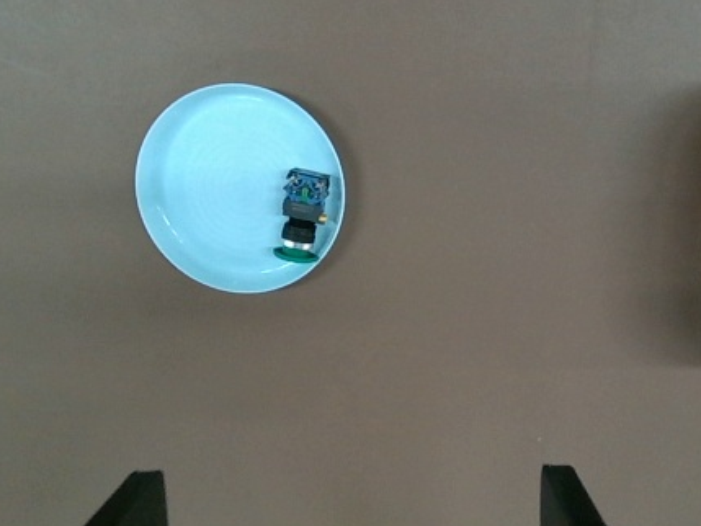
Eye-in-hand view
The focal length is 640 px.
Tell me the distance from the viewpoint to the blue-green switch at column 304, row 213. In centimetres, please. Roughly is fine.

54 cm

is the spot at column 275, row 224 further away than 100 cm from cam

No

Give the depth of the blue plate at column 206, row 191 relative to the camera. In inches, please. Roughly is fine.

23 in

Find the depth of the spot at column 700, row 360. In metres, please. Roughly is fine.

0.56 m

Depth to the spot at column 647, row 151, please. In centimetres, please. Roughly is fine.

52 cm

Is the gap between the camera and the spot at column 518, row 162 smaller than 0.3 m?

No

